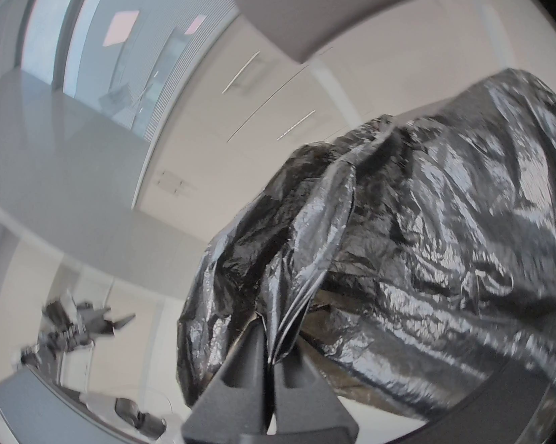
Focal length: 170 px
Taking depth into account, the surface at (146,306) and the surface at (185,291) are 155.9 cm apart.
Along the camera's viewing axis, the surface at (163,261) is 93.9 cm out.
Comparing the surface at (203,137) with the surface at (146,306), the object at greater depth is the surface at (146,306).
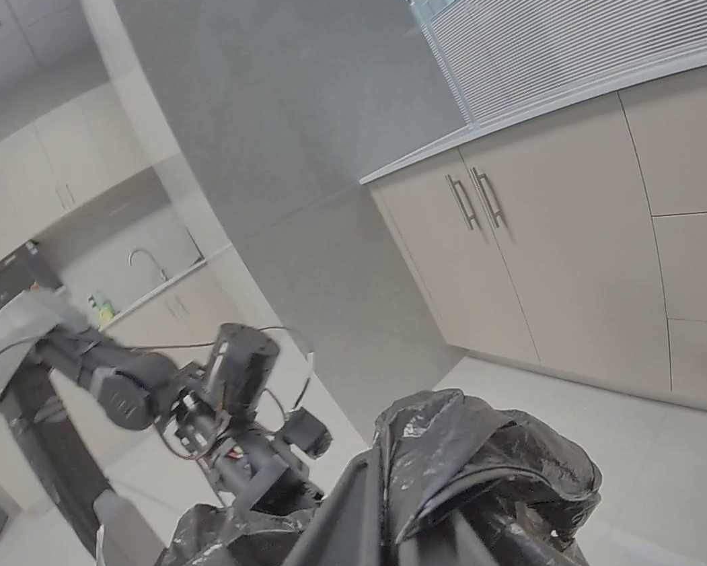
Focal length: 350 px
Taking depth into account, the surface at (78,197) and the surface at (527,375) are 284.6 cm apart.
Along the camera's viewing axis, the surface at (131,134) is 219.2 cm out.
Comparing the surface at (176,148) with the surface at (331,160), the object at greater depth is the surface at (331,160).
